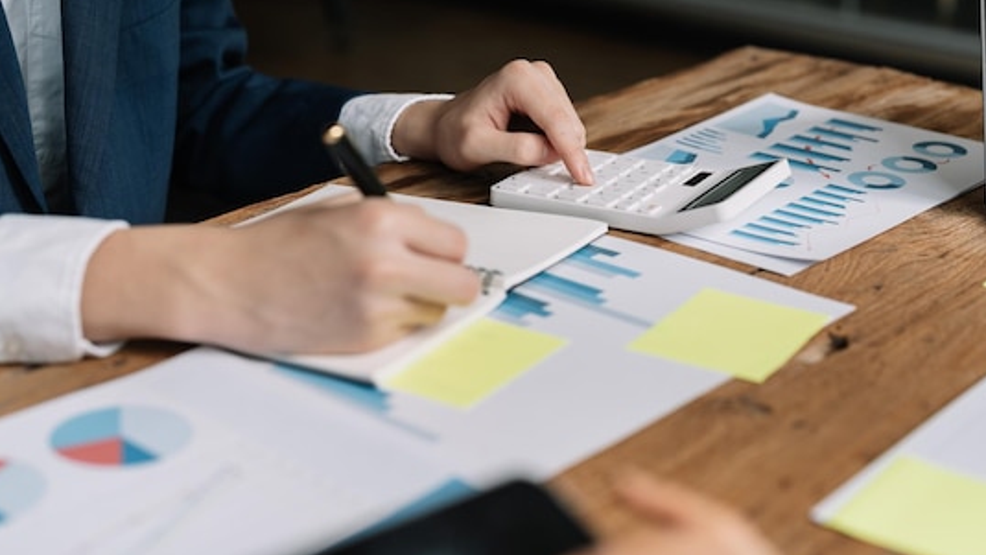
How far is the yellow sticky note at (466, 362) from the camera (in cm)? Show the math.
Edge pixels: (390, 387), (563, 342)
Real span ~ 10.4 cm
Span in the image = sqrt((563 - 390)**2 + (387 - 342)**2) = 179 px
Focal length ~ 1370 px
Depth = focal length * real span / span in the image = 1370 * 10.4 / 179 = 79.6 cm
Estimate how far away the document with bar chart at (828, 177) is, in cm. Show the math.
Edge pixels: (672, 240), (931, 131)
Real span ~ 23.1 cm
Span in the image = sqrt((931 - 672)**2 + (240 - 131)**2) = 281 px
Depth = focal length * real span / span in the image = 1370 * 23.1 / 281 = 112.6 cm
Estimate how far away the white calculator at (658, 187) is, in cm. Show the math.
Edge pixels: (491, 187), (762, 198)
Real span ~ 20.4 cm
Span in the image = sqrt((762 - 491)**2 + (198 - 187)**2) = 271 px
Depth = focal length * real span / span in the image = 1370 * 20.4 / 271 = 103.1 cm
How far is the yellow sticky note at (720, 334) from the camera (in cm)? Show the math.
Edge pixels: (632, 347), (830, 321)
Real span ~ 12.2 cm
Span in the image = sqrt((830 - 632)**2 + (347 - 321)**2) = 200 px
Depth = focal length * real span / span in the image = 1370 * 12.2 / 200 = 83.6 cm
